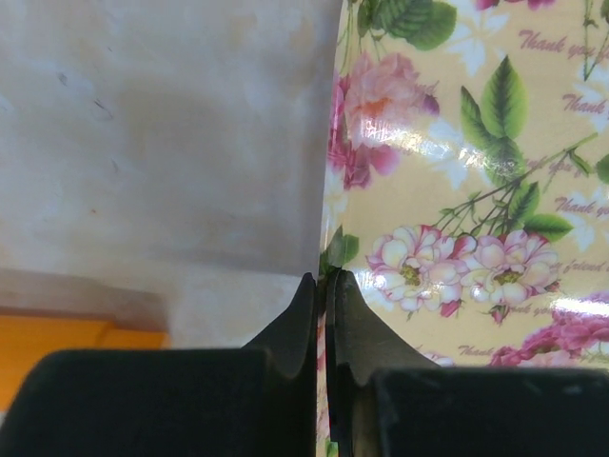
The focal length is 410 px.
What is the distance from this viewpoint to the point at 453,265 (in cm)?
15.1

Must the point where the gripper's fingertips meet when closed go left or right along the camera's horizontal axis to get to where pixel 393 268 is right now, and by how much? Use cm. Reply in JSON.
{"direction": "right", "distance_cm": 2.4}

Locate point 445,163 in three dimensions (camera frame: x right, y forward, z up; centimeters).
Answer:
(4.8, 13.7, 2.2)

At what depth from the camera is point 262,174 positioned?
0.140 meters

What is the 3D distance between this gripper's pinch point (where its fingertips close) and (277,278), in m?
0.021

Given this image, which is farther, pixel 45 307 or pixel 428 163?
pixel 45 307

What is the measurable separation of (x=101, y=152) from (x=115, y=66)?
2.8cm

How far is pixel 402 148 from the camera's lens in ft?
0.444

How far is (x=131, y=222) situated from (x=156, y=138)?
3.2 centimetres

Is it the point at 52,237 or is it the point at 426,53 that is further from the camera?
the point at 52,237

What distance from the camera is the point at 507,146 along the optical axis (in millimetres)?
135

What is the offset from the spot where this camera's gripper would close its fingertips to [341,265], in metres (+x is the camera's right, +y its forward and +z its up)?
(0.004, 0.002, 0.006)

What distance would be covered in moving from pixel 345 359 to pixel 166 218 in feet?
0.308

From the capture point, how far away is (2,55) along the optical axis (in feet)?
0.411

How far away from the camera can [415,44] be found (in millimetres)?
123

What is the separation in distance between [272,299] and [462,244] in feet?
0.245

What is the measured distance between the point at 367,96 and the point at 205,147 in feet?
0.181

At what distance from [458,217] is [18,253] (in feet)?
0.515

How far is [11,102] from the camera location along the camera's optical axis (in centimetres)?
13.1

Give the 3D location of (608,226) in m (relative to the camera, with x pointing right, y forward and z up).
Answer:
(0.114, 0.145, 0.001)

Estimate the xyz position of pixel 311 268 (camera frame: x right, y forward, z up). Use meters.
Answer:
(0.003, 0.154, -0.015)

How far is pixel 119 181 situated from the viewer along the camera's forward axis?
141 mm

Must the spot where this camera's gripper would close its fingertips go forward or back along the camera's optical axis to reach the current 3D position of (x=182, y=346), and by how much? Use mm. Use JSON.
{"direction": "forward", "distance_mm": 19}

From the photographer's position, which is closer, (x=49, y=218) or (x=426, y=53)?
(x=426, y=53)

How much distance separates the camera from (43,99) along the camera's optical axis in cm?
13.0
